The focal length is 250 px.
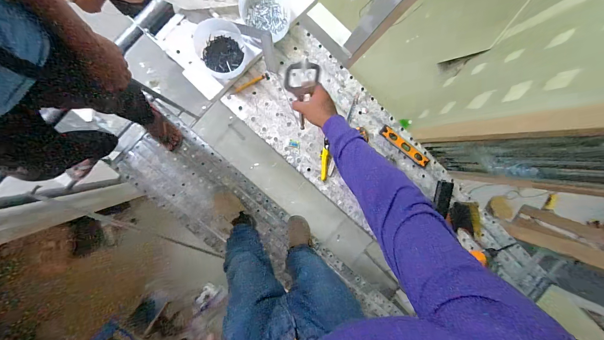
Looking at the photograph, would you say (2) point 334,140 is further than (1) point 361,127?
No

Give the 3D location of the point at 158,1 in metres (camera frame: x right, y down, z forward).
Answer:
(-0.454, -0.534, 0.808)

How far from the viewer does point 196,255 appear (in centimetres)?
243.6

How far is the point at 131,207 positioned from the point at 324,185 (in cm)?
167.6

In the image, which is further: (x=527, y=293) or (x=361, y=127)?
(x=527, y=293)

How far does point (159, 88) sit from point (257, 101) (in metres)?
2.001

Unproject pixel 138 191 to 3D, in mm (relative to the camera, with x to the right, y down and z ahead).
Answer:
(-794, 105, 1237)

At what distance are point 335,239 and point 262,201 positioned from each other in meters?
1.706

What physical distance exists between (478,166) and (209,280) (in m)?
2.455

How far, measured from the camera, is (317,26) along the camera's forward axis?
138.4cm

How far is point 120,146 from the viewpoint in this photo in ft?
3.868

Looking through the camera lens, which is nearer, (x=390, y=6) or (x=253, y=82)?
(x=253, y=82)

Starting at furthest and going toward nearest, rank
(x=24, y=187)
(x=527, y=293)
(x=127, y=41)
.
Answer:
(x=527, y=293)
(x=24, y=187)
(x=127, y=41)

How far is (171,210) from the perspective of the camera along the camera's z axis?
1238mm

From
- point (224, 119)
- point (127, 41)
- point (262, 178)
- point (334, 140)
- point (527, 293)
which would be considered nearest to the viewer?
point (334, 140)

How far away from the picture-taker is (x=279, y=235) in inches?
51.72

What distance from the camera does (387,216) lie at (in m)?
0.413

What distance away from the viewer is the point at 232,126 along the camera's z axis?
2339 millimetres

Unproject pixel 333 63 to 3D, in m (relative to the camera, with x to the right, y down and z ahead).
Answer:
(0.111, -0.370, 0.884)

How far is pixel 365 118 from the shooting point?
927mm

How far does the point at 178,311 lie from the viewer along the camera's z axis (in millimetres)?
2234

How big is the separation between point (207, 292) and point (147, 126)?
1854 mm

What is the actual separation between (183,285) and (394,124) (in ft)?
7.587
